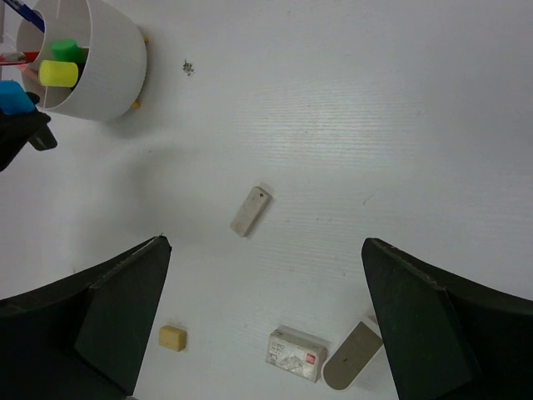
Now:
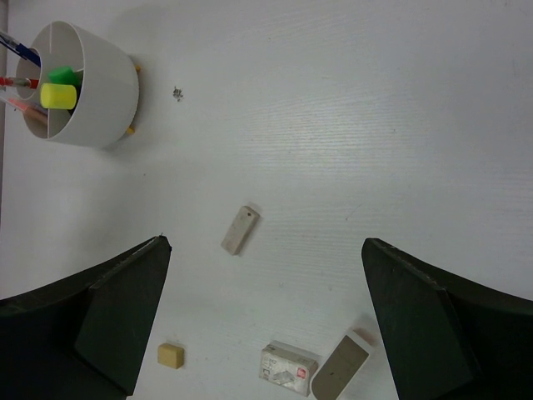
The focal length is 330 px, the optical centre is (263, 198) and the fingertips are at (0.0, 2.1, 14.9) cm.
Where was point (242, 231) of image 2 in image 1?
[253, 212]
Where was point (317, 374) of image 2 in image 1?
[329, 360]
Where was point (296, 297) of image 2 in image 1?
[307, 282]
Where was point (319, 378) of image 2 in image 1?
[331, 364]
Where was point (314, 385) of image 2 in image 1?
[325, 371]
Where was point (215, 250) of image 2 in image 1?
[223, 231]
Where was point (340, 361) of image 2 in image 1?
[354, 347]
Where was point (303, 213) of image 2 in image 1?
[318, 196]
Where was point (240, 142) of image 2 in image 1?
[253, 119]
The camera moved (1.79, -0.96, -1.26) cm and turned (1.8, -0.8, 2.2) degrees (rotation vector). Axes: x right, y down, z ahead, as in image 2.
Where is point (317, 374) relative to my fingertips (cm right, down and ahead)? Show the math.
Same point in image 1: (329, 360)
Lens distortion: small
Corrected for the turn = (329, 360) rotated by (-1.8, 0.8, -2.2) degrees = (341, 371)
Shift in x = 341 - 317 = 24 px
Pixels from centre = 341 - 263 = 78 px
Depth = (focal length * move right - pixels from centre * move ahead) / shift = (330 * 1.79 - 78 * (-1.26)) / 24 = (590.7 - (-98.28)) / 24 = 688.98 / 24 = 28.7 cm
Right of the camera ≈ 4.8 cm
Down from the camera ≈ 15.5 cm
From the fingertips = (right, down, depth) - fingertips = (4.8, 15.5, 28.7) - (0.0, 2.1, 14.9) = (4.8, 13.4, 13.8) cm
Would closing now pinch that exact spot? no
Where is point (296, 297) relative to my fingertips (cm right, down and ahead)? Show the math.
Same point in image 1: (307, 282)
Lens distortion: small
Corrected for the turn = (307, 282) rotated by (-1.8, 0.8, -2.2) degrees = (316, 291)
Shift in x = 316 - 296 = 20 px
Pixels from centre = 316 - 263 = 53 px
Depth = (focal length * move right - pixels from centre * move ahead) / shift = (330 * 1.79 - 53 * (-1.26)) / 20 = (590.7 - (-66.78)) / 20 = 657.48 / 20 = 32.9 cm
Right of the camera = (x - centre x) * depth / focal length = (296 - 263) * 32.9 / 330 = 3.3 cm
Down from the camera = (y - centre y) * depth / focal length = (297 - 198) * 32.9 / 330 = 9.9 cm
From the fingertips = (right, down, depth) - fingertips = (3.3, 9.9, 32.9) - (0.0, 2.1, 14.9) = (3.3, 7.8, 18.0) cm
Would closing now pinch that exact spot? no
